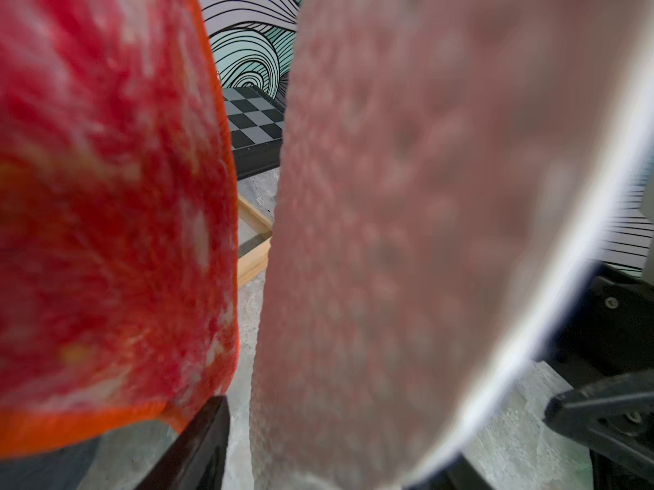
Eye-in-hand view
At what distance from the camera does the point at (x=166, y=432) appear?
Answer: 20.6 centimetres
i need the depth for the point at (x=581, y=425)
Answer: 13.5 centimetres
The point at (x=206, y=392) is how far from the camera?
Answer: 12.5 centimetres
Camera-to-point at (x=520, y=464) range?
Answer: 30.6 centimetres
